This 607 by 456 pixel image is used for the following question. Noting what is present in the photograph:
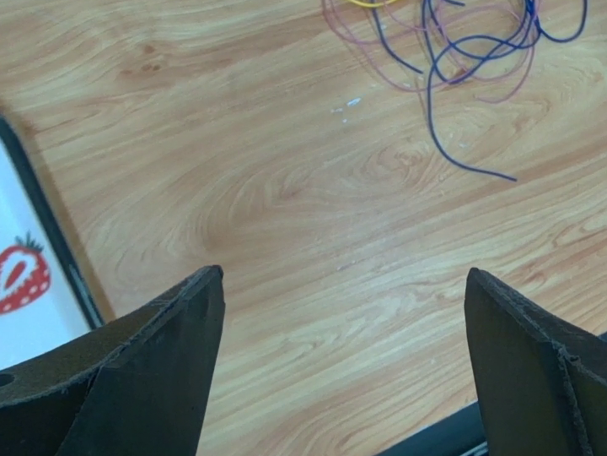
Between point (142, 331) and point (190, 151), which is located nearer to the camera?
point (142, 331)

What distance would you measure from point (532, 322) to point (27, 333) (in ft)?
0.934

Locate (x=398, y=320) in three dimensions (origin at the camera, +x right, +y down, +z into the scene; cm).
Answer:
(6.1, 5.9, 34.8)

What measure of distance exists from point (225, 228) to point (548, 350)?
258mm

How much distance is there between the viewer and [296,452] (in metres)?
0.336

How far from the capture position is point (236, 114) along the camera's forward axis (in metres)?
0.332

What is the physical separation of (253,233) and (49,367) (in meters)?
0.249

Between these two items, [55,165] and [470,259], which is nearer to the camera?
[55,165]

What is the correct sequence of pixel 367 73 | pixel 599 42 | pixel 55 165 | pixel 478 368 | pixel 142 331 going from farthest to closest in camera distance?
pixel 599 42 → pixel 367 73 → pixel 55 165 → pixel 478 368 → pixel 142 331

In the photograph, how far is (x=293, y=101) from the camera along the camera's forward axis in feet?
1.108

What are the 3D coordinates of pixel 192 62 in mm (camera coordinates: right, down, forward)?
(-65, -98, 328)

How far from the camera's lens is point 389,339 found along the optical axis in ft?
1.138

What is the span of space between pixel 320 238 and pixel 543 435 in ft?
0.838

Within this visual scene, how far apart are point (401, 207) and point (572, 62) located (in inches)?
6.58

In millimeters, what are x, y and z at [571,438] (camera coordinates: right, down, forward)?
(39, 30, 77)

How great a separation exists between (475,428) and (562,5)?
303 millimetres

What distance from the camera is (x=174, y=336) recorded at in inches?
4.27

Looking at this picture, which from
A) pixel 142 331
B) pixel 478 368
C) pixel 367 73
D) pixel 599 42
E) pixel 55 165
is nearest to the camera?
pixel 142 331

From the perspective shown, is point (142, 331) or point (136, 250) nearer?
point (142, 331)

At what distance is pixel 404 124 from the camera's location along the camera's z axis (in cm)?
35.0

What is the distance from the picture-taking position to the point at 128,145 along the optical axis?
32.1 cm

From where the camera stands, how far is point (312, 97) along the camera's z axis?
1.114 ft

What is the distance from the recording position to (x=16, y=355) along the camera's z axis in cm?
30.7
